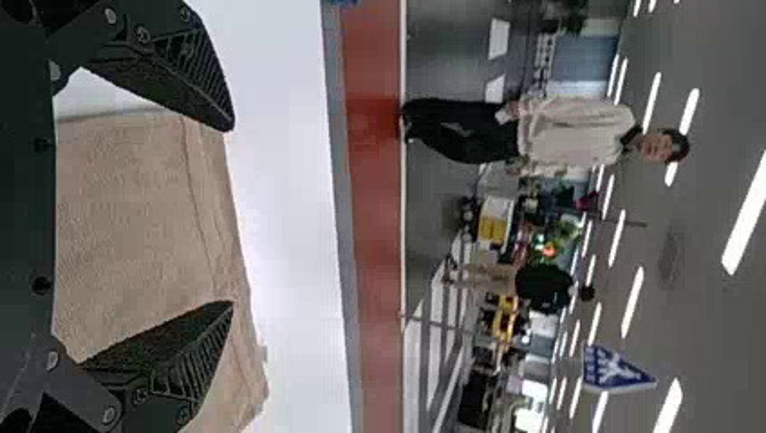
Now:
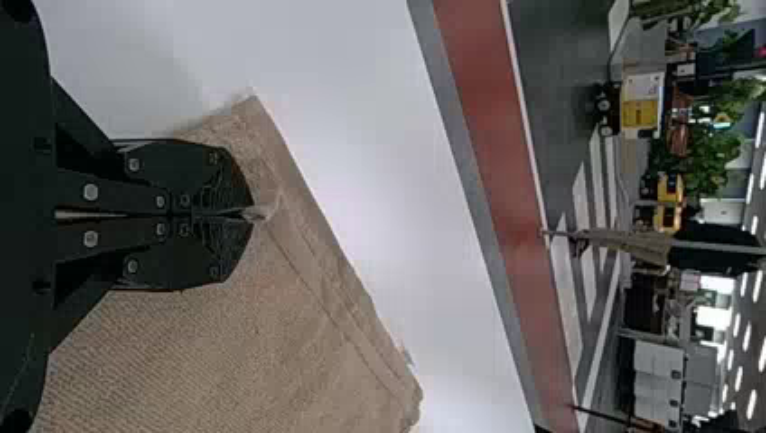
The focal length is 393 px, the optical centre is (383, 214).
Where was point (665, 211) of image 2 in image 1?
[502, 317]
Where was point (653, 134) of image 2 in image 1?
[500, 248]
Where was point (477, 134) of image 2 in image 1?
[360, 211]
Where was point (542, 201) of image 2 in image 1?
[405, 286]
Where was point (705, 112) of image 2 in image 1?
[540, 240]
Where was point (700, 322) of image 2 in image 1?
[518, 425]
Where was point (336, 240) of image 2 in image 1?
[233, 238]
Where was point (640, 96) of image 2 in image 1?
[495, 215]
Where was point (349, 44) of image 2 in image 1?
[280, 100]
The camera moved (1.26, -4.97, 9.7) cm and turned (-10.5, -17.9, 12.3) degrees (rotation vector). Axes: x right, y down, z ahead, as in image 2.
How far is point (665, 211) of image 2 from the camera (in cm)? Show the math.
In image 1: (502, 317)
Lens distortion: small
With the camera's turn undone = (502, 317) rotated by (10.5, 17.9, -12.3) degrees = (665, 208)
Shift in y = 208 - 211 = -3 px, too small to triangulate
Depth ≈ 718.5 cm
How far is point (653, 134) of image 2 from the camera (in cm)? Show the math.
In image 1: (500, 248)
Lens distortion: small
With the camera's turn undone = (500, 248) rotated by (10.5, 17.9, -12.3) degrees = (651, 130)
Shift in y = 130 - 134 = -4 px, too small to triangulate
Depth ≈ 478.4 cm
